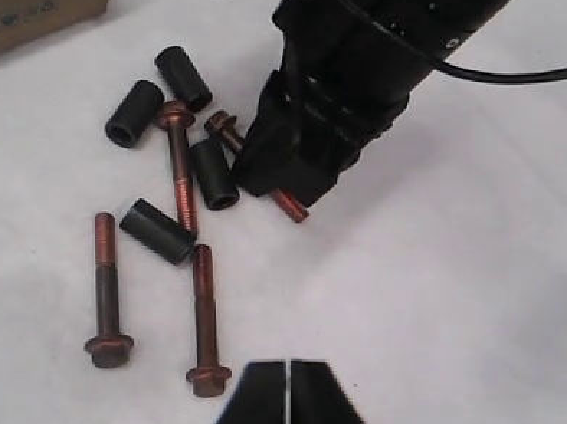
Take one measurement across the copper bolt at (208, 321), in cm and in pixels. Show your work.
Real size ≈ 7.0 cm
Opposite edges: (208, 246), (208, 397)
Apparent size = 397 - 246 = 151 px
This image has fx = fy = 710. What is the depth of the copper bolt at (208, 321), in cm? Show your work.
Depth = focal length * real size / apparent size = 710 * 7.0 / 151 = 32.9 cm
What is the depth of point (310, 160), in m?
0.32
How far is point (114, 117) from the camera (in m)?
0.34
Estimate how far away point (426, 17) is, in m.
0.26
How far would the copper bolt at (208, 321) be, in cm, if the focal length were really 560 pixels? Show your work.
Depth = focal length * real size / apparent size = 560 * 7.0 / 151 = 26.0 cm
